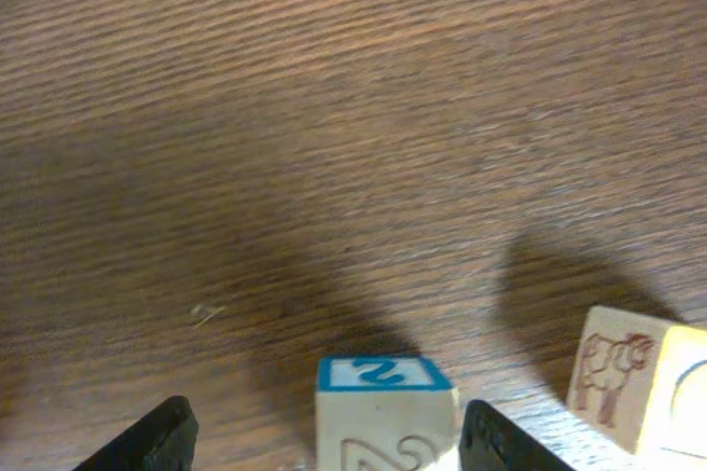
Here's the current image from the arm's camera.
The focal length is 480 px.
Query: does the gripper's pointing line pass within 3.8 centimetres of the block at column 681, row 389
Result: Nope.
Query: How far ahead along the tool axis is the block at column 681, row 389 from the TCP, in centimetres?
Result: 0.8
